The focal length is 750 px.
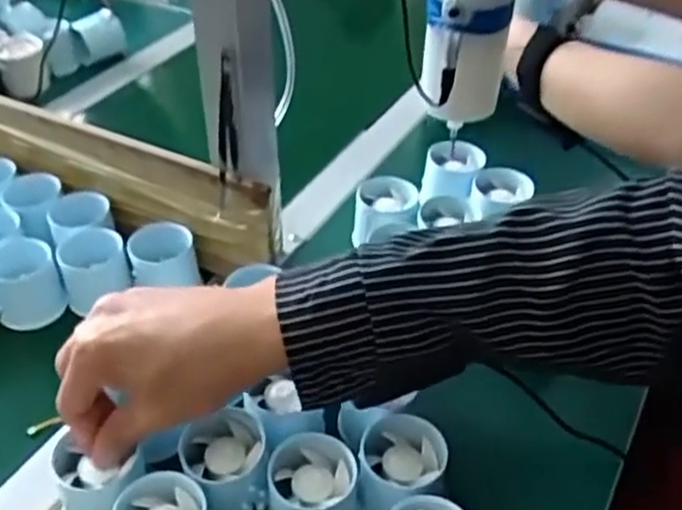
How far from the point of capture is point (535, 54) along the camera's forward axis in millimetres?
673

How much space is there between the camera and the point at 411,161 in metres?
0.760

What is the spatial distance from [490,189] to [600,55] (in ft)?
0.484

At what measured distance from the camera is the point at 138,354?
389 mm

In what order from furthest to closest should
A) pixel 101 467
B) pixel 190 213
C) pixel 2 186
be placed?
pixel 2 186 → pixel 190 213 → pixel 101 467

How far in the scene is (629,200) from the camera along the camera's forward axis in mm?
406

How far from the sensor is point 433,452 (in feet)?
1.498

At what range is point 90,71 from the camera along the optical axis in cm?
99.2

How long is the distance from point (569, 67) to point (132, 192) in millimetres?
385

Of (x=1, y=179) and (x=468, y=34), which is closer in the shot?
(x=468, y=34)

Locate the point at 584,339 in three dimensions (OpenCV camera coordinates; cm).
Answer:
(13.0, 4.5, 40.7)

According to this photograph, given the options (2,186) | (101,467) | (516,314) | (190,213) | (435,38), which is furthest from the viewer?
(2,186)

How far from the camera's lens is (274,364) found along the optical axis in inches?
15.47

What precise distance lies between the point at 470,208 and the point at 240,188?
0.665ft

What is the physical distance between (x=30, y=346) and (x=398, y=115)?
0.451 m

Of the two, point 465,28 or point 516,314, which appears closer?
point 516,314

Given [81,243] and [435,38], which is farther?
[81,243]

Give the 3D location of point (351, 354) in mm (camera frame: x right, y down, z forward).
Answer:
(5, 53, 399)

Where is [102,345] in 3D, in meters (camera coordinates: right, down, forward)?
(-0.126, 0.048, 0.392)

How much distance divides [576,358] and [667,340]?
46mm

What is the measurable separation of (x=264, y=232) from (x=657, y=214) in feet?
0.940

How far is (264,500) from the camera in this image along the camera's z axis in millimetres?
459

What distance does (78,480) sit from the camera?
0.440 m
